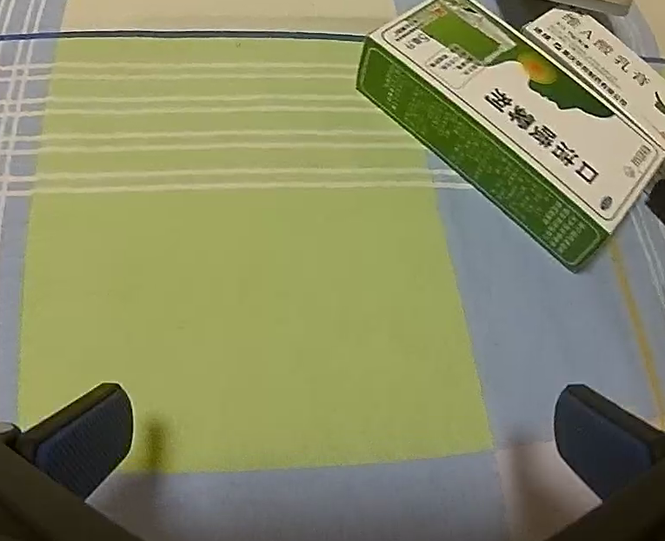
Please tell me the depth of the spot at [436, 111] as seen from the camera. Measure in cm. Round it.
~23 centimetres
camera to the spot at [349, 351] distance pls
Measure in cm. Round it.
~21 centimetres
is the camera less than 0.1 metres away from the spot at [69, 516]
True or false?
true
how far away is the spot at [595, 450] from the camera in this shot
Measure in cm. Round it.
~12 centimetres
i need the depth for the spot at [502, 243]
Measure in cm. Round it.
~23 centimetres
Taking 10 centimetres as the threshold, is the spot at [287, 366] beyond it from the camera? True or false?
true
